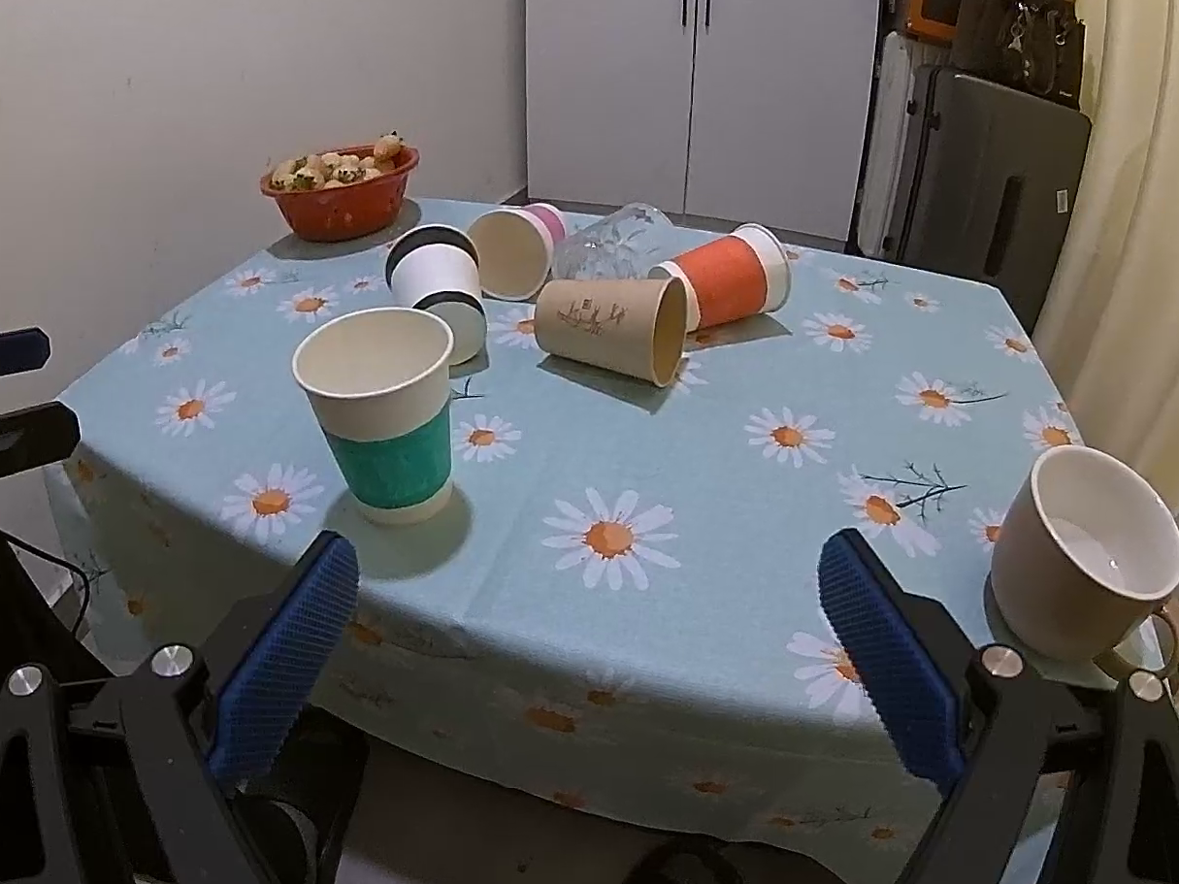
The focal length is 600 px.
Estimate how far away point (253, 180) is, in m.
0.84
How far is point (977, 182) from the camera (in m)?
0.97
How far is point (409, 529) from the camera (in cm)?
28.5
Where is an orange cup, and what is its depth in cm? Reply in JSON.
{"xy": [734, 277], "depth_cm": 41.7}
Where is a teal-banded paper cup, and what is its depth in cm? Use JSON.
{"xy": [373, 374], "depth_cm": 28.4}
